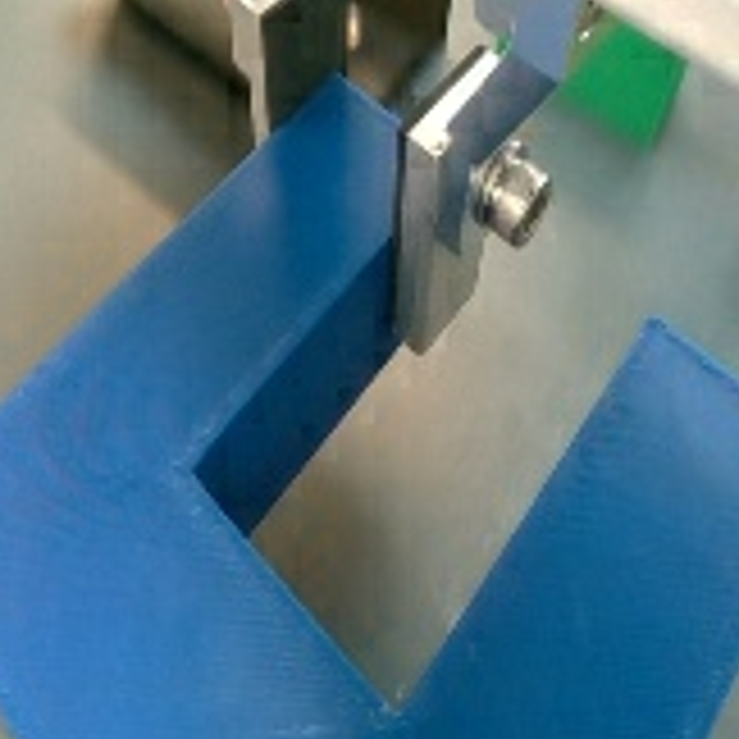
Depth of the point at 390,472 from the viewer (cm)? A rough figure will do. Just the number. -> 19
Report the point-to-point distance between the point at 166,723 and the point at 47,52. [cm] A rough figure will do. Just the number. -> 23
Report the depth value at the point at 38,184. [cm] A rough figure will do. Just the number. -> 23
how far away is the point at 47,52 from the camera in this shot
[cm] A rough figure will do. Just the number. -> 26
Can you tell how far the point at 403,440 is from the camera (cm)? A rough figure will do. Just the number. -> 20
